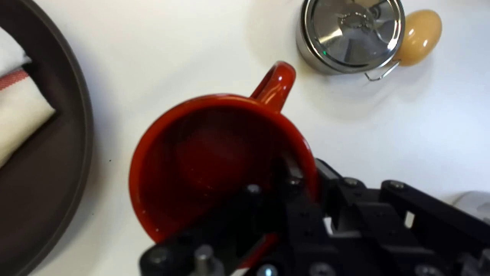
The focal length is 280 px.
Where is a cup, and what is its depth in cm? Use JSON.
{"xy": [209, 146], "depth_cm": 19.4}
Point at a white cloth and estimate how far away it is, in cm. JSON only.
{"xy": [26, 110], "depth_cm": 27.1}
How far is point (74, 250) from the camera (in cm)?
29.6
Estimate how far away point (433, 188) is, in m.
0.32
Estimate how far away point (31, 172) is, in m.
0.29
